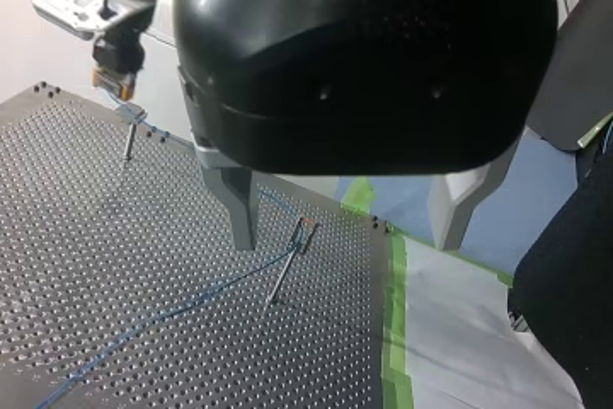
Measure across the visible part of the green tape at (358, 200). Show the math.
Real size: about 6.5 cm
Opposite edges: (347, 190), (373, 200)
Size in the image = sqrt((373 - 347)^2 + (200 - 190)^2) = 28 px
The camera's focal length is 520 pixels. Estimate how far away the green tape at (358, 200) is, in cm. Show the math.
Depth = focal length * real size / size in the image = 520 * 6.5 / 28 = 120.7 cm
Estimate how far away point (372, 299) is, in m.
0.934
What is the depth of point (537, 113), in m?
1.557
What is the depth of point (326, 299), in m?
0.885
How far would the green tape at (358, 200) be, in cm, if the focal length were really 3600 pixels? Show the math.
Depth = focal length * real size / size in the image = 3600 * 6.5 / 28 = 835.7 cm
